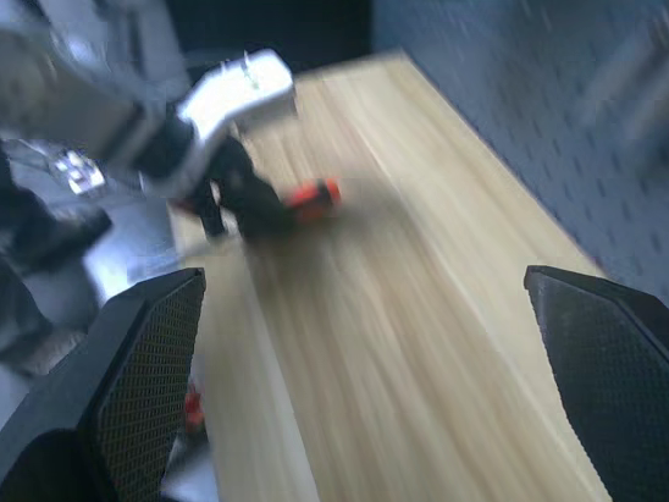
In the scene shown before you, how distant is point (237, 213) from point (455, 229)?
170 millimetres

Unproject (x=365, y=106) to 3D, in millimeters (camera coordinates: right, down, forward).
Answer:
(32, -149, 494)

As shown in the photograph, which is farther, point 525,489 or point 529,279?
point 525,489

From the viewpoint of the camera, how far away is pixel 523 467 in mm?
273

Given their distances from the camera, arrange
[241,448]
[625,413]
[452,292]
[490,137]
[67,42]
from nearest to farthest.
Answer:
[625,413] → [67,42] → [241,448] → [452,292] → [490,137]

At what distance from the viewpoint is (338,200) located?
40.9 cm

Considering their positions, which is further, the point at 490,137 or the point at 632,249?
the point at 490,137

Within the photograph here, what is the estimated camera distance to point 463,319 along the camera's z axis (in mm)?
331

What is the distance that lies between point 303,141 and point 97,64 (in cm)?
23.4

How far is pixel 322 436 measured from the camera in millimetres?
288

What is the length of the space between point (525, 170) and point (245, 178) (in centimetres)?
22.6

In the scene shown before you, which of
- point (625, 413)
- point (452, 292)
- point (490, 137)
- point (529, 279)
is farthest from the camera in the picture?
point (490, 137)

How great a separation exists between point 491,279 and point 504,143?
13.3 centimetres

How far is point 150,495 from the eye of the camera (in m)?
0.073

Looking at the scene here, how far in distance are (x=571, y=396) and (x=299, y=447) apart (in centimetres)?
22.4

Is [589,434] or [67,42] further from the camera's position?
[67,42]

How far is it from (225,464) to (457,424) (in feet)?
0.453

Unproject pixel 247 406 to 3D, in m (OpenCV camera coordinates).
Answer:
(-0.055, 0.097, 0.302)

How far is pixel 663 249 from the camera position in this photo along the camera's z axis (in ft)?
0.937

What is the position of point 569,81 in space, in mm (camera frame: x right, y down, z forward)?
(155, -112, 318)

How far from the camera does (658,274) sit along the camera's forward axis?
0.962 feet

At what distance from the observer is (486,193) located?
0.402 metres

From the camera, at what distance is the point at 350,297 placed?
34.8cm
